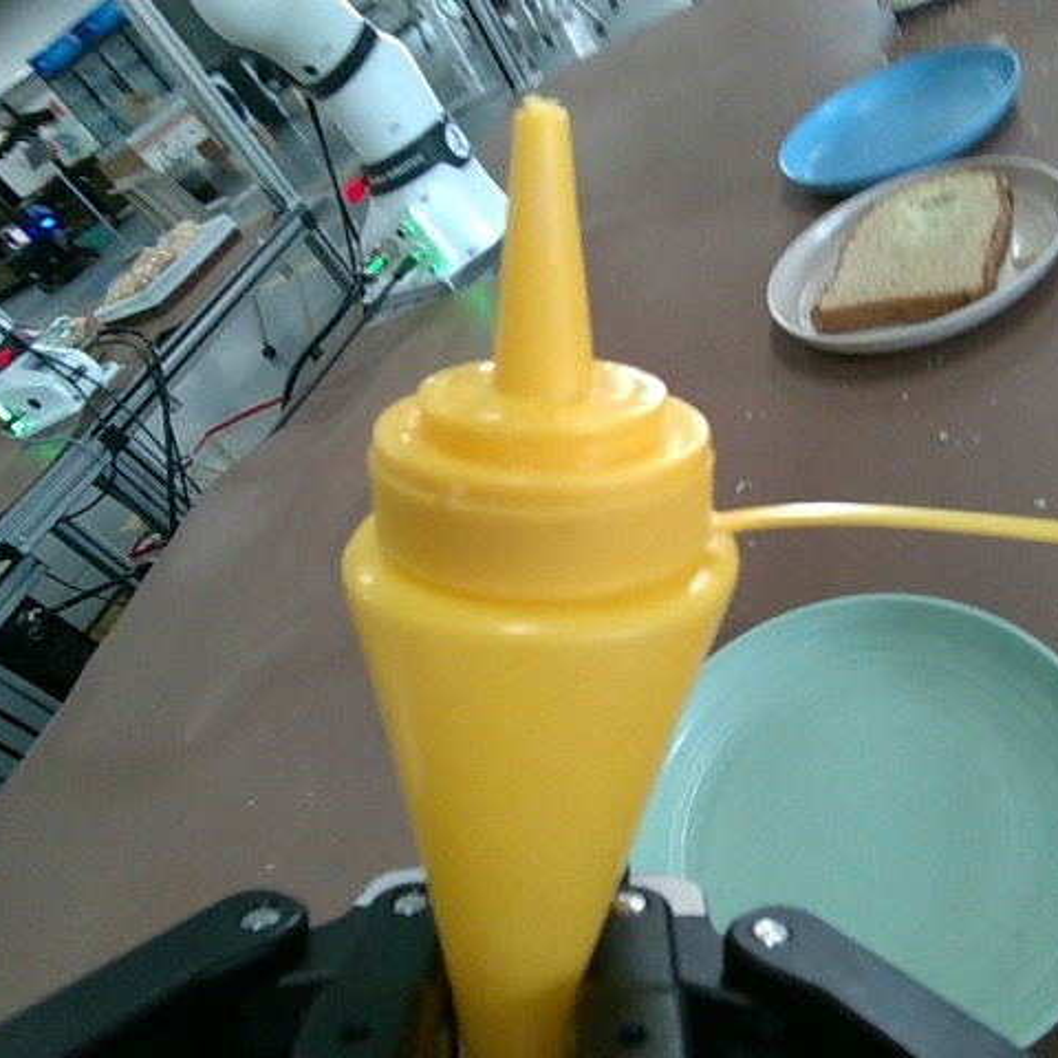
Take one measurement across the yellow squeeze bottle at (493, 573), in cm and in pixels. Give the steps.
Actual span ≈ 4.1 cm
Endpoints: (363, 527), (707, 650)
Span in the image = √((707 − 363)² + (650 − 527)²) = 365 px
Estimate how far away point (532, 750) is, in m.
0.091
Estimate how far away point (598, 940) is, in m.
0.108
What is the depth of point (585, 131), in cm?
118.5
